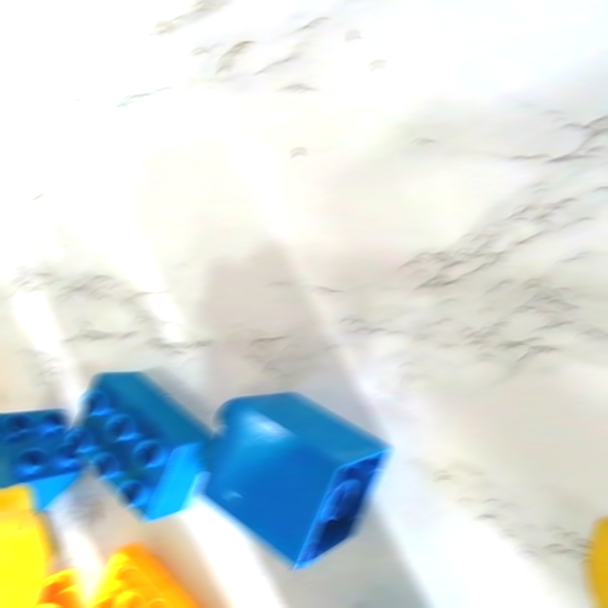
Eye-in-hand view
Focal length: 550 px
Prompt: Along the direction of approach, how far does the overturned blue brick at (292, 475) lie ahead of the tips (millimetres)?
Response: 46

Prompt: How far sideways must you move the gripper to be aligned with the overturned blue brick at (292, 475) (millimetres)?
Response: left: 7

